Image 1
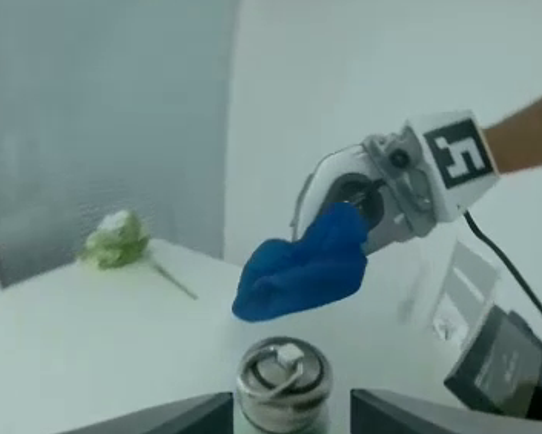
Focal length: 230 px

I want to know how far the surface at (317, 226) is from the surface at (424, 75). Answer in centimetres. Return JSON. {"answer_cm": 105.6}
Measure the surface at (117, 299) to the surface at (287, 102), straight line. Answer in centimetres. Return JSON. {"answer_cm": 104.2}
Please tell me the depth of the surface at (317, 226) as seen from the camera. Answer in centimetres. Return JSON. {"answer_cm": 17.6}
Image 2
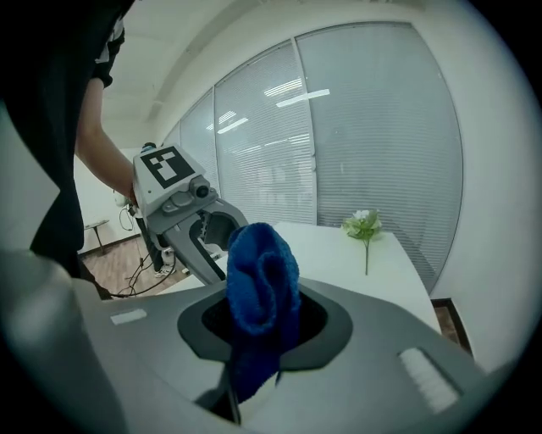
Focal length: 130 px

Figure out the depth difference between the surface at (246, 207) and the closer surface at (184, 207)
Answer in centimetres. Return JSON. {"answer_cm": 115.2}
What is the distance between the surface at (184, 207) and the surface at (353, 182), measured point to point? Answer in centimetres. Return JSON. {"answer_cm": 88.9}
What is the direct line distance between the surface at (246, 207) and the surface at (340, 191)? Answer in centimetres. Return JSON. {"answer_cm": 87.8}
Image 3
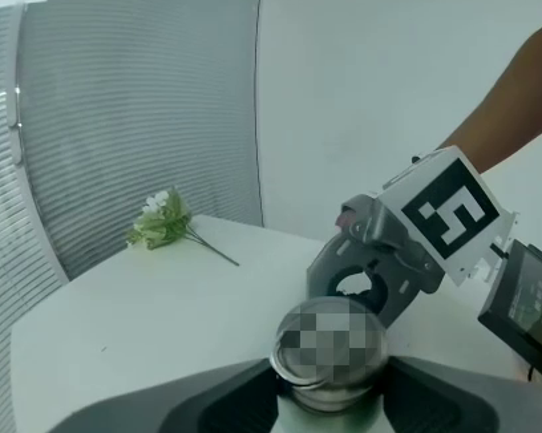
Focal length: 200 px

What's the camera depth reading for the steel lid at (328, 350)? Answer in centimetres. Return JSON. {"answer_cm": 6.8}
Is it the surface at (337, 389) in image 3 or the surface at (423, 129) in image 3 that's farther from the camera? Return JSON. {"answer": "surface at (423, 129) in image 3"}
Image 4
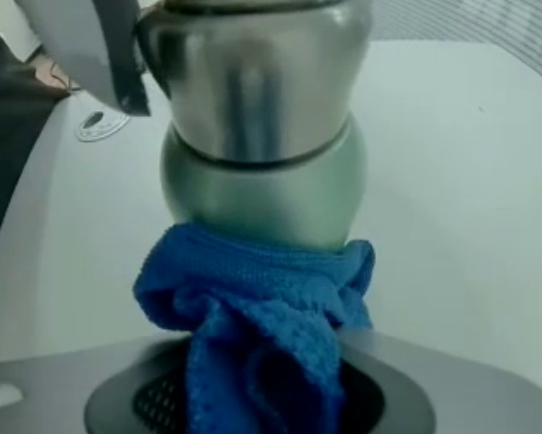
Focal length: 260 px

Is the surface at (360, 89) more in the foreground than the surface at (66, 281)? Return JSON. {"answer": false}
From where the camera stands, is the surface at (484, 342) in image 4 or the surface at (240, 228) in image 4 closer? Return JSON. {"answer": "surface at (240, 228) in image 4"}
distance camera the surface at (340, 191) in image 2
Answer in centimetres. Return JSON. {"answer_cm": 78.4}
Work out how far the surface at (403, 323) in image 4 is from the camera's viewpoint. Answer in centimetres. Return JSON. {"answer_cm": 12.8}
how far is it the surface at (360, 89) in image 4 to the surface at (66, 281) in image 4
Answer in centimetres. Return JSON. {"answer_cm": 30.6}
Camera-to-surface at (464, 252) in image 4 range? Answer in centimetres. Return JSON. {"answer_cm": 14.7}
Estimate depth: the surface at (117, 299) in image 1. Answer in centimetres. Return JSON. {"answer_cm": 33.6}
